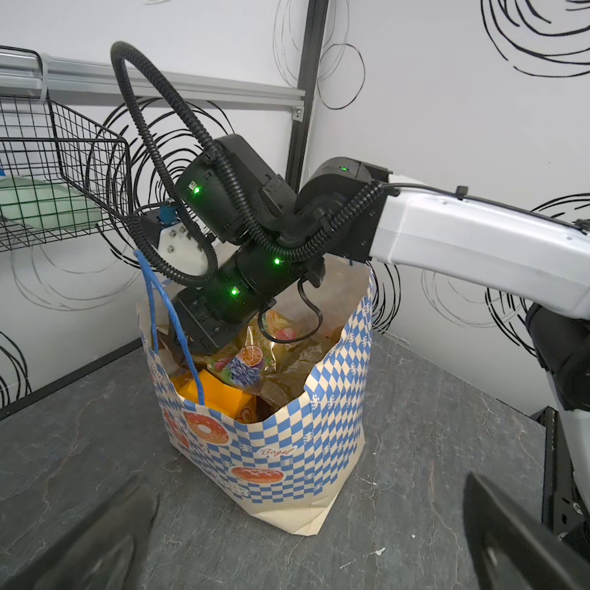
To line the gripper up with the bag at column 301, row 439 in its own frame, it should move 5 millimeters left and 154 millimeters down.
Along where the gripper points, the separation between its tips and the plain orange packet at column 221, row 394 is 197 millimeters.
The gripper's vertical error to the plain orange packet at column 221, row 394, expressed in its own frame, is 140 millimeters down.
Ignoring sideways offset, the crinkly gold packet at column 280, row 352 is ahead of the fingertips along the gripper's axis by 279 millimeters.
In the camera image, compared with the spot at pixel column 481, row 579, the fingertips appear higher.
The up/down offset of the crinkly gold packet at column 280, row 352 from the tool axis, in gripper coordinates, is 151 millimeters down.
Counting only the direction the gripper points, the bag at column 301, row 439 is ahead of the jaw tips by 156 millimeters.
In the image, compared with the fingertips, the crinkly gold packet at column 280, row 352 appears higher.
